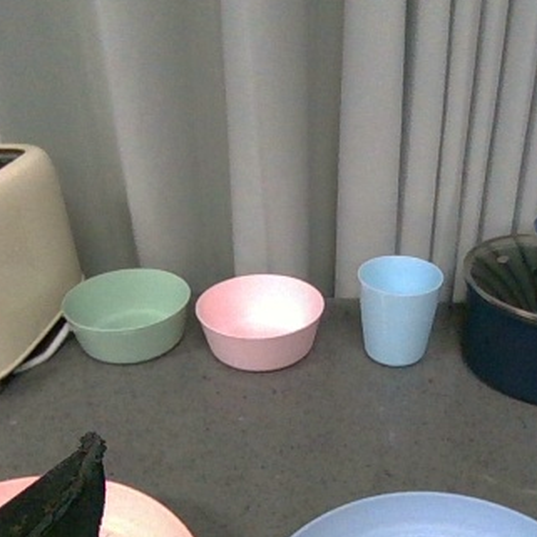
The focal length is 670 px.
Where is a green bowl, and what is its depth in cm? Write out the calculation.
Position in the image: (114, 335)
Edges: (68, 321), (185, 311)
Size in pixels = √((185 − 68)² + (321 − 311)²) = 117 px
Actual size ≈ 10.9 cm
Depth = focal length × actual size / size in pixels = 670 × 10.9 / 117 = 62.4 cm
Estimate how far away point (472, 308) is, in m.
0.583
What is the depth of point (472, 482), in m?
0.490
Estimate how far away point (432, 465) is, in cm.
50.5
